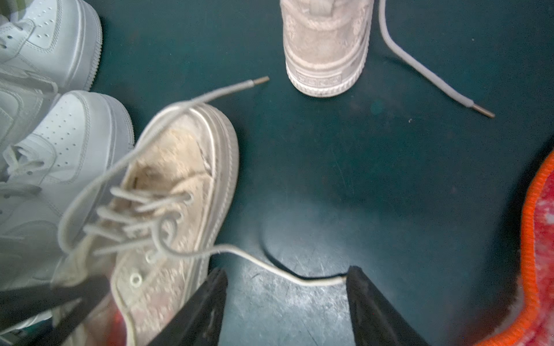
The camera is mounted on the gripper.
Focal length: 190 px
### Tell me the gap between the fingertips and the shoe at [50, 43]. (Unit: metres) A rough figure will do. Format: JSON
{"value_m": 0.38}

